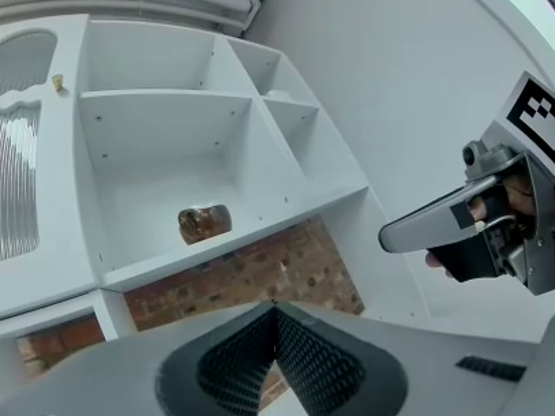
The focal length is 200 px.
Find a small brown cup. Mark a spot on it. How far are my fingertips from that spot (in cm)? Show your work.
Where the fingertips would meet: pixel (292, 296), depth ≈ 11.0 cm
Small brown cup: pixel (205, 223), depth ≈ 34.8 cm
Ahead = object depth − fingertip depth = 34.8 − 11.0 = 23.8 cm
Right of the fingertips ≈ -13.6 cm
Down from the fingertips ≈ -1.6 cm
Total distance = √(ahead² + right² + down²) = √(23.8² + (-13.6)² + (-1.6)²) = 27.5 cm
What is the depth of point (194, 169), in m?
0.589
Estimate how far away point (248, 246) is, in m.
0.674
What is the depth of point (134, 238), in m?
0.428
